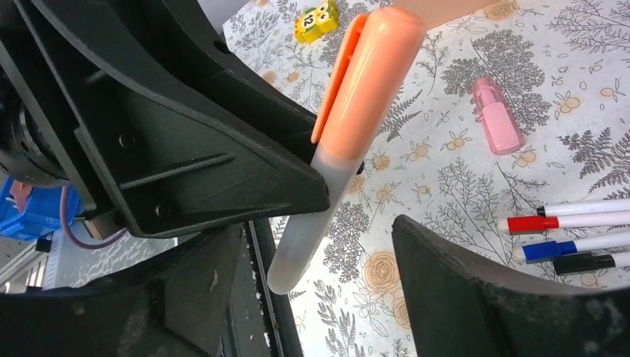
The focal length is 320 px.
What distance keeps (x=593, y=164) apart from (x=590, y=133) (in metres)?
0.028

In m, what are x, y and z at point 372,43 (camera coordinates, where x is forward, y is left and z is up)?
(0.079, -0.014, 0.034)

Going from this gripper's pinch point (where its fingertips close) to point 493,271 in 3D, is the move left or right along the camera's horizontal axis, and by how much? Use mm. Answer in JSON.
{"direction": "right", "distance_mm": 45}

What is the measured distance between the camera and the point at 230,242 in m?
0.130

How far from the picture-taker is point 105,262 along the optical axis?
0.552 meters

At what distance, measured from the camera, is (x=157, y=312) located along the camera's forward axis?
2.88 inches

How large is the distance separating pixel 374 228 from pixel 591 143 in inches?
7.68

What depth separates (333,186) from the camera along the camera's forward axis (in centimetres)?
10.6

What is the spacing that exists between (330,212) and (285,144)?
3.5 centimetres

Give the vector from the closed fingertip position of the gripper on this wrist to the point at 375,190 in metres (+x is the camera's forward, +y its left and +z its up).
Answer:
(0.193, -0.062, 0.010)

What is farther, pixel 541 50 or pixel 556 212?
pixel 541 50

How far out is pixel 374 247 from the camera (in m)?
0.319

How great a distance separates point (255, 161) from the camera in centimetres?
10.4

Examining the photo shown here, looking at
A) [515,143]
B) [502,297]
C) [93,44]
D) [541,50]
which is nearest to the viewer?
[502,297]

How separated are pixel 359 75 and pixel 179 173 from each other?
72mm

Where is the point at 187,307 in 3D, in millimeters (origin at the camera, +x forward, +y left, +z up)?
(89, 36, -35)

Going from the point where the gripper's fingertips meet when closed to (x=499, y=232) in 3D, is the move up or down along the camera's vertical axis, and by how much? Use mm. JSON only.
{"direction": "down", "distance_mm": 24}

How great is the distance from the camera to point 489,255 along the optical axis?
0.265 meters

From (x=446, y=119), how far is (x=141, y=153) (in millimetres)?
295

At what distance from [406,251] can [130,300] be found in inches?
3.75

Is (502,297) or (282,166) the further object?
(282,166)

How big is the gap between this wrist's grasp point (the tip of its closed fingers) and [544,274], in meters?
0.202

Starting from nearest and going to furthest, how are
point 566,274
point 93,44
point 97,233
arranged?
point 93,44 < point 97,233 < point 566,274

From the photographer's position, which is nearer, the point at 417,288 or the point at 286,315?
the point at 417,288

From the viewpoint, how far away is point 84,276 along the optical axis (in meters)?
0.573

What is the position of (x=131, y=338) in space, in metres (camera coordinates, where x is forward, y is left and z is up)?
(0.063, 0.037, -0.031)

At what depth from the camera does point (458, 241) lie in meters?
0.281
